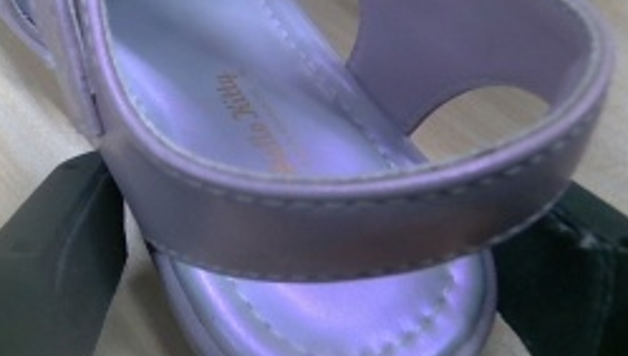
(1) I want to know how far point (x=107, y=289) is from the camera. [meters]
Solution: Roughly 0.080 meters
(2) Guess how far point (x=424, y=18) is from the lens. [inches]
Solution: Roughly 3.4 inches
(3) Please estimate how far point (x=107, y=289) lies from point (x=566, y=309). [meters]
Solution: Roughly 0.063 meters
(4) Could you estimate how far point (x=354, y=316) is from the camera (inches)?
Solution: Roughly 3.2 inches
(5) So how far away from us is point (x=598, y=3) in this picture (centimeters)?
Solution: Roughly 15.8 centimeters
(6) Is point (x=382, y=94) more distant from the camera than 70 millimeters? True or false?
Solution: True
